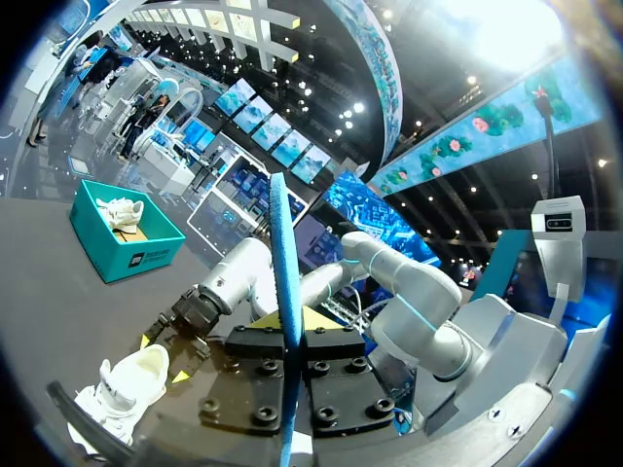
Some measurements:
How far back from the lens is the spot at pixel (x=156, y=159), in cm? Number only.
376
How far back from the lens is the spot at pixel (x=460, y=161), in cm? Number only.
332
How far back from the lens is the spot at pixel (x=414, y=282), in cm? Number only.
34
